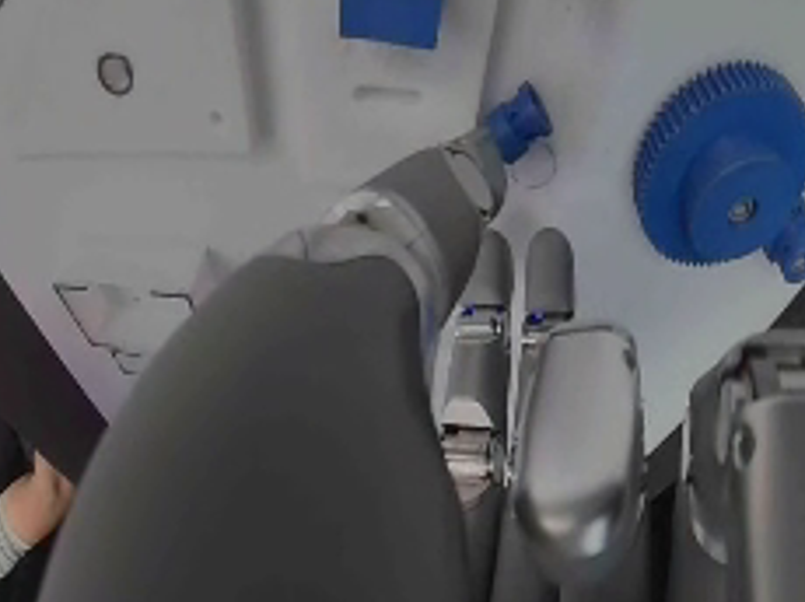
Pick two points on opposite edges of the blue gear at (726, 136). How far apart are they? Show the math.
Real size ≈ 5.0 cm
Edge pixels: (726, 64), (726, 260)
Size in pixels = 260 - 64 = 196 px
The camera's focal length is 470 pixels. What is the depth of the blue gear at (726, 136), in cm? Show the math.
Depth = focal length * real size / size in pixels = 470 * 5.0 / 196 = 12.0 cm
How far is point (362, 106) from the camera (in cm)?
12.2
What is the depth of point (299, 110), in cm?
13.2
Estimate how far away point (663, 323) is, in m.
0.185
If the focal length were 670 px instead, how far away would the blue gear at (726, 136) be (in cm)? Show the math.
Depth = focal length * real size / size in pixels = 670 * 5.0 / 196 = 17.1 cm
